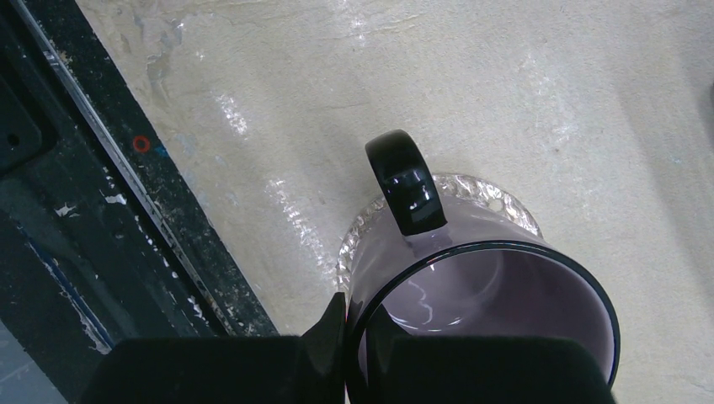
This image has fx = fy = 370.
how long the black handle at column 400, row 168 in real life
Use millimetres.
Around 33 mm long.
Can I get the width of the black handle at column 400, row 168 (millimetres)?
I'd put it at 15 mm.
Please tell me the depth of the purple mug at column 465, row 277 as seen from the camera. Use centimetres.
Somewhere near 16.9 cm.
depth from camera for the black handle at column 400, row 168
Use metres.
Its depth is about 0.107 m.
